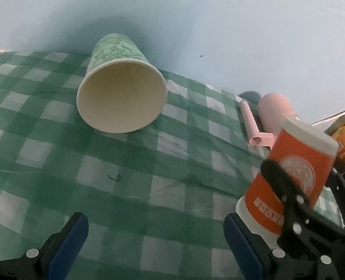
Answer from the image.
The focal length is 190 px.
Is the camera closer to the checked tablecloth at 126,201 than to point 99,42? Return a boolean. True
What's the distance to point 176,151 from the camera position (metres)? 0.21
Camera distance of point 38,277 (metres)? 0.04
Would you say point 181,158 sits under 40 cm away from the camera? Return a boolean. True
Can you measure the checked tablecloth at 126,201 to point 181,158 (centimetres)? 8
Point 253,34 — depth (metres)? 0.26
